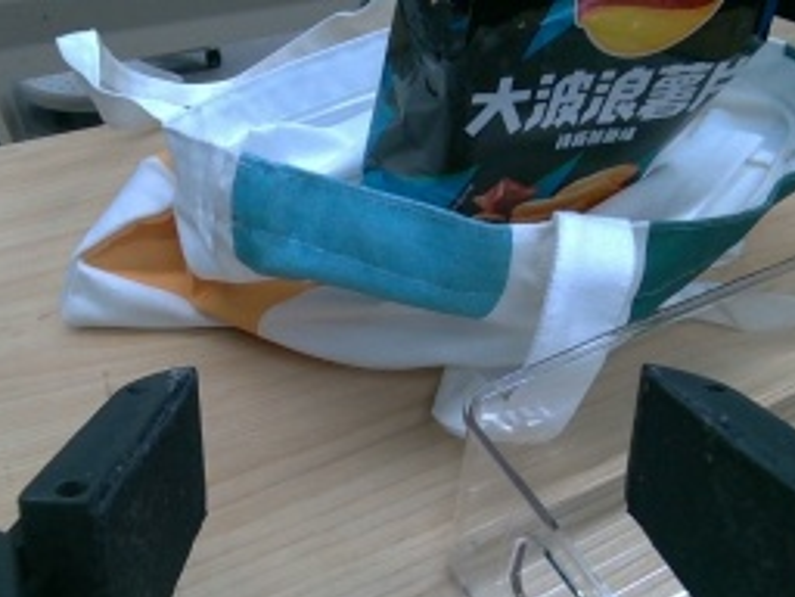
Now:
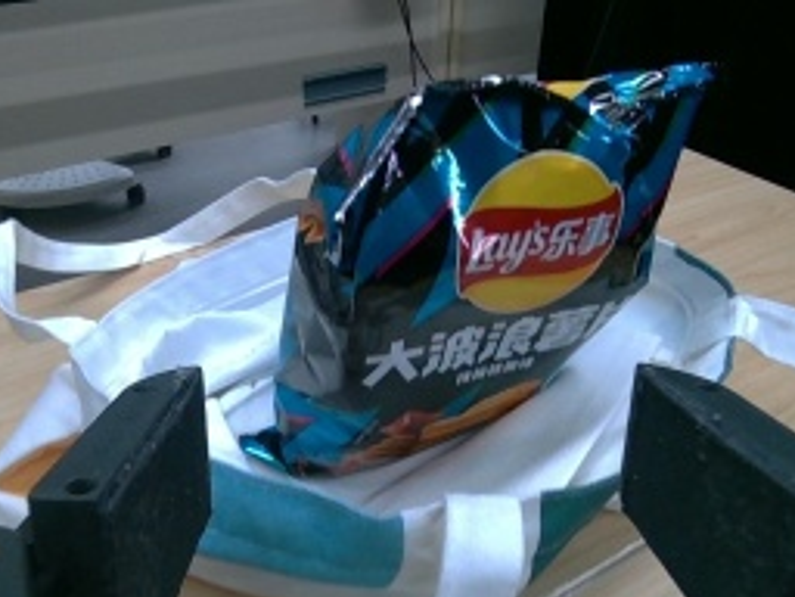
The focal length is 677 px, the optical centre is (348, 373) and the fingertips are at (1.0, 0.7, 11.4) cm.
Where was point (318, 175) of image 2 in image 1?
out of view
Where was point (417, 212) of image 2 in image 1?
out of view
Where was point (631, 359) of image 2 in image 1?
[728, 157]
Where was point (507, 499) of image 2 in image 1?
[620, 220]
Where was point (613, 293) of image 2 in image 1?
[731, 47]
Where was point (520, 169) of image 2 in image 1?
out of view
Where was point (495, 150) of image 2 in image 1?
out of view
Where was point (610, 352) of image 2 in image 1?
[707, 151]
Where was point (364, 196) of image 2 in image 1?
out of view
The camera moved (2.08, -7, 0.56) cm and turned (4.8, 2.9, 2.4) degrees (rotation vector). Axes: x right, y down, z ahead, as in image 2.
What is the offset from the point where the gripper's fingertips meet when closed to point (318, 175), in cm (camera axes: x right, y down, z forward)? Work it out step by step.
Match in image 1: out of view, so can't triangulate
Estimated depth ≈ 23.2 cm
Right of the camera = (x − centre x) × depth / focal length = (318 − 348) × 23.2 / 677 = -1.0 cm
Down from the camera = (y − centre y) × depth / focal length = (175 − 373) × 23.2 / 677 = -6.8 cm
Offset = (right, down, depth) − fingertips = (-1.0, -6.8, 23.2) − (1.0, 0.7, 11.4) = (-2.0, -7.5, 11.8) cm
Between the fingers? no
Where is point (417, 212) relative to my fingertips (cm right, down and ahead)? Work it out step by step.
Match in image 1: out of view, so can't triangulate
Estimated depth ≈ 20.1 cm
Right of the camera = (x − centre x) × depth / focal length = (417 − 348) × 20.1 / 677 = 2.0 cm
Down from the camera = (y − centre y) × depth / focal length = (212 − 373) × 20.1 / 677 = -4.8 cm
Offset = (right, down, depth) − fingertips = (2.0, -4.8, 20.1) − (1.0, 0.7, 11.4) = (1.0, -5.5, 8.7) cm
Between the fingers? no
